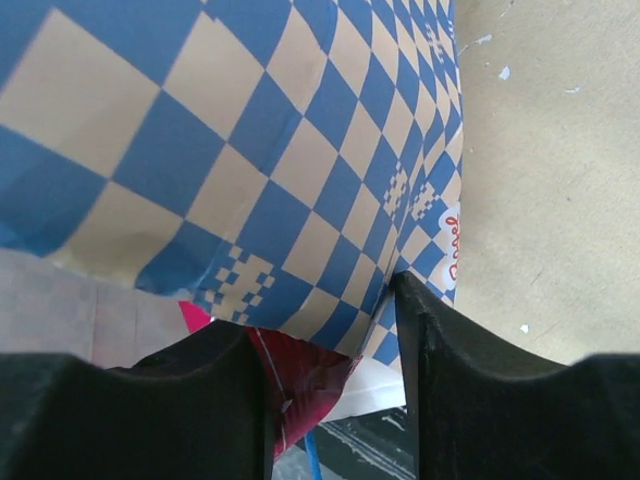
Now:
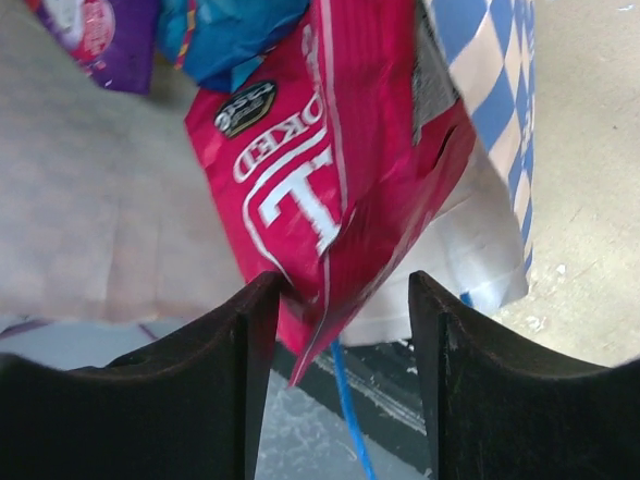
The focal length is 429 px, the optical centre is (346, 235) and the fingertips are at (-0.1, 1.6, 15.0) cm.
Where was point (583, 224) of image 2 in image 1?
[543, 288]
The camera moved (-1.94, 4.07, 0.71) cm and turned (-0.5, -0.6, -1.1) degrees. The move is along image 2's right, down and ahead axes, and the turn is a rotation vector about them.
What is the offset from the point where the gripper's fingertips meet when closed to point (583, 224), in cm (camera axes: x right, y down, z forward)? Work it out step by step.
Same point in image 1: (543, 288)
Lens distortion: small
Corrected for the turn = (543, 288) rotated by (0.5, 0.6, 1.1) degrees = (547, 288)
Shift in y = 288 - 224 = 64 px
Pixels from centre = 288 - 235 = 53 px
Depth = (focal length * move down - pixels from centre * move ahead) / shift = (429 * 4.07 - 53 * 0.71) / 64 = (1746.03 - 37.63) / 64 = 1708.4 / 64 = 26.7 cm
Right of the camera: about 14.9 cm
Down from the camera: about -0.7 cm
From the fingertips = (right, down, depth) - fingertips = (14.9, -0.7, 26.7) - (-0.1, 1.6, 15.0) = (15.0, -2.3, 11.7) cm
Between the fingers? no
